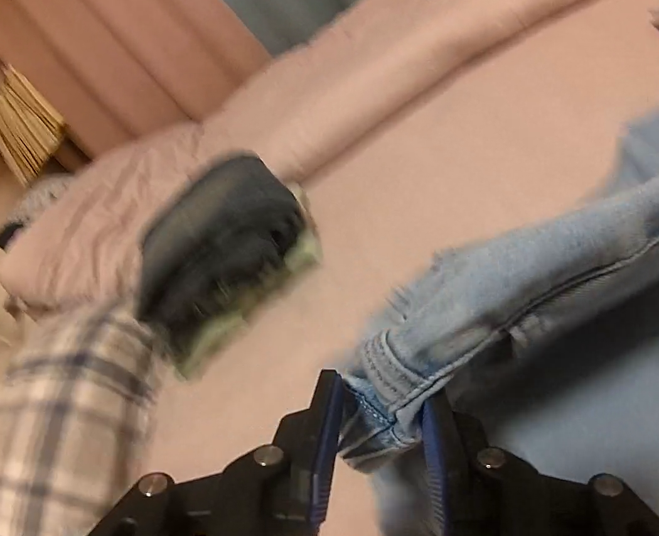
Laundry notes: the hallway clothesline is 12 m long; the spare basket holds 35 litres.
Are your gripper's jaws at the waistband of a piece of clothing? Yes, they are.
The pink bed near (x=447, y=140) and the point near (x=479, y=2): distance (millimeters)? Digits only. 275
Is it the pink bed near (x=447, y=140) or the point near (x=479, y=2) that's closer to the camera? pink bed
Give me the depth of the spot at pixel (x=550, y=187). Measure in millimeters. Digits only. 206
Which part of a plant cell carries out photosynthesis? The chloroplast.
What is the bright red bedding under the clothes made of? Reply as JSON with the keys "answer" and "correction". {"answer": "Some kind of soft fabric, though I can't tell which", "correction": "The bedding is pale pink, not bright red"}
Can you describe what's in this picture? My black gripper is holding light blue denim above a pink-covered bed, with a folded dark garment and a plaid cloth lying to the left.
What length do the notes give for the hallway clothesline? The notes say the hallway clothesline is 12 m long.
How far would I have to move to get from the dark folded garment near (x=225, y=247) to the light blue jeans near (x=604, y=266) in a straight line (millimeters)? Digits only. 295
